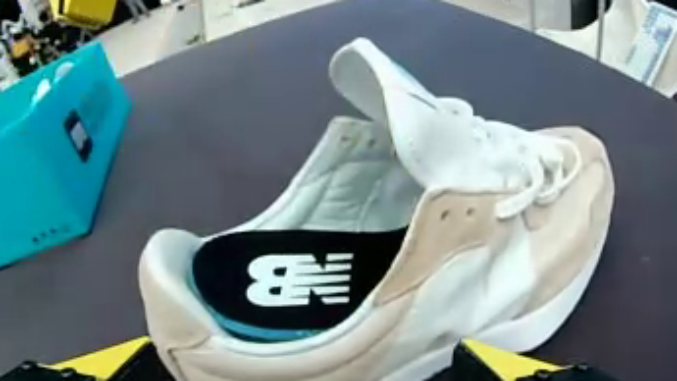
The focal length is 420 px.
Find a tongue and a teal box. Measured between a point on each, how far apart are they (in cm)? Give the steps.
Tongue: pixel (432, 144), depth ≈ 13.7 cm
Teal box: pixel (8, 187), depth ≈ 33.7 cm
Gap across the image ≈ 34.1 cm
Depth gap = 33.7 - 13.7 = 20.0 cm
Total distance = √(gap across the image² + depth gap²) = √(34.1² + 20.0²) = 39.5 cm
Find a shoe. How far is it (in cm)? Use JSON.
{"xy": [432, 226], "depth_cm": 13.6}
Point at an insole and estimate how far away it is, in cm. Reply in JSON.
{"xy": [269, 285], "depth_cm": 16.0}
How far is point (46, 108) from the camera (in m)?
0.37
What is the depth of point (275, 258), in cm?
17.2
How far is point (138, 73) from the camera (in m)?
0.88
